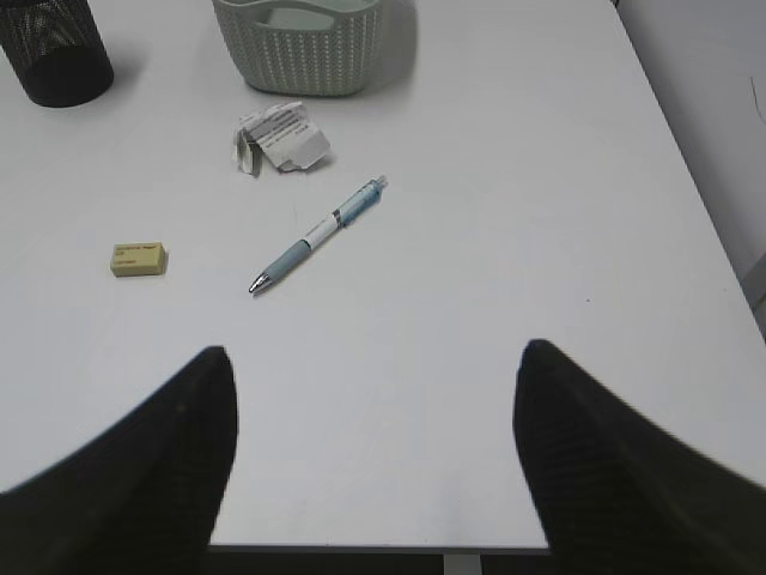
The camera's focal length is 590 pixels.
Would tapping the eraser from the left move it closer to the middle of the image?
Yes.
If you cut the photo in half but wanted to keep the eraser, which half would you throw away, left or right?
Right.
